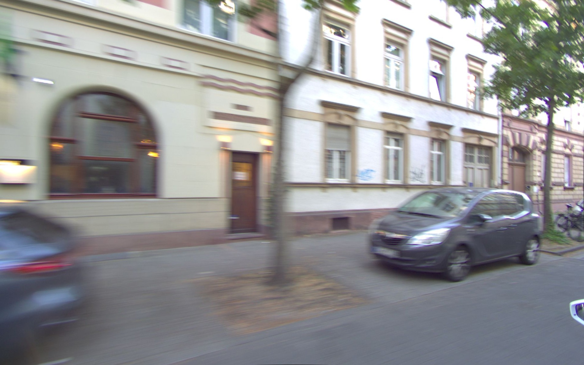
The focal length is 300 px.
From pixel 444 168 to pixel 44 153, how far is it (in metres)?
13.5

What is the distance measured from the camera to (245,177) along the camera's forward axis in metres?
8.97

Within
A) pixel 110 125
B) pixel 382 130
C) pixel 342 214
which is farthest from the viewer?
pixel 382 130

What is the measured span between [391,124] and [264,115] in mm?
5209

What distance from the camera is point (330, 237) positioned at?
867cm

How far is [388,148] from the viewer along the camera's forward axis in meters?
11.4

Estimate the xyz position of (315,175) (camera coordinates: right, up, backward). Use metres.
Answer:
(0.65, 0.29, -9.33)

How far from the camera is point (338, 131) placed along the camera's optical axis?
10051 millimetres

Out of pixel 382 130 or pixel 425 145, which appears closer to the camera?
pixel 382 130

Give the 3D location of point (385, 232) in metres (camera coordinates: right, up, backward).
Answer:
(1.65, -0.84, -5.42)

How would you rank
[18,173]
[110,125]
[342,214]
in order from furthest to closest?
[342,214] > [110,125] > [18,173]

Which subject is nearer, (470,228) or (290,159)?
(470,228)

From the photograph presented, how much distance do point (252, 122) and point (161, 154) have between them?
2507 mm

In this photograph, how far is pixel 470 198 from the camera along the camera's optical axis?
565 centimetres

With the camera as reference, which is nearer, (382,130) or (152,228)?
(152,228)

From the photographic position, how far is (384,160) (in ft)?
38.6

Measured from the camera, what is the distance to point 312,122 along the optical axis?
30.4 ft

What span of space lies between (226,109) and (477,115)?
1226 cm

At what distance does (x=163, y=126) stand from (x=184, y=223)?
2269 mm

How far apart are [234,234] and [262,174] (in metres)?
1.77

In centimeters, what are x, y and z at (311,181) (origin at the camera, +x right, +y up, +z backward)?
(51, 9, -914)

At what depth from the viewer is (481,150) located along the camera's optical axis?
14.9m

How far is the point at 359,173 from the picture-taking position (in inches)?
405
